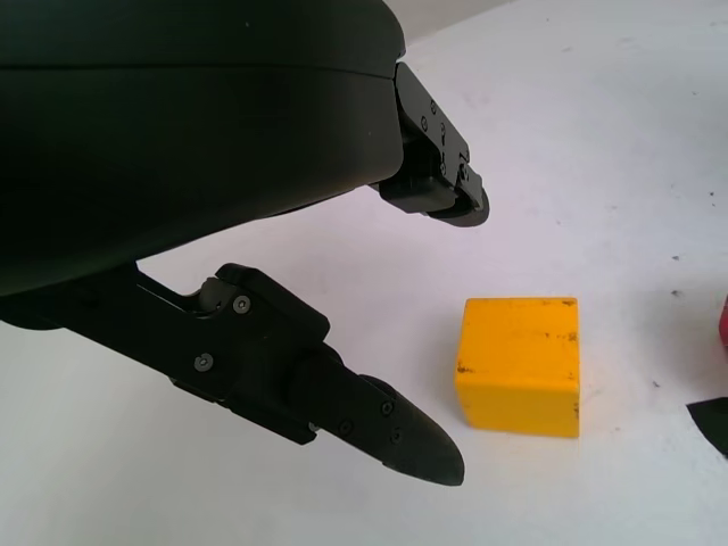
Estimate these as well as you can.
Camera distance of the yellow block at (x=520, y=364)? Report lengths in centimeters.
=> About 18.9 cm
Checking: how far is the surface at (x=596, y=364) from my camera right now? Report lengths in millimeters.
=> About 226 mm
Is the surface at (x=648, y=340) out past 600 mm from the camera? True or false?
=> False
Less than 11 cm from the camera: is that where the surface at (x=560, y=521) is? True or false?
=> False
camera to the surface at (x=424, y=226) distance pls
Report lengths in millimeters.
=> About 335 mm
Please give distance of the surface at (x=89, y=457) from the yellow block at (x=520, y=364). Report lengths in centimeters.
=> About 28.6 cm
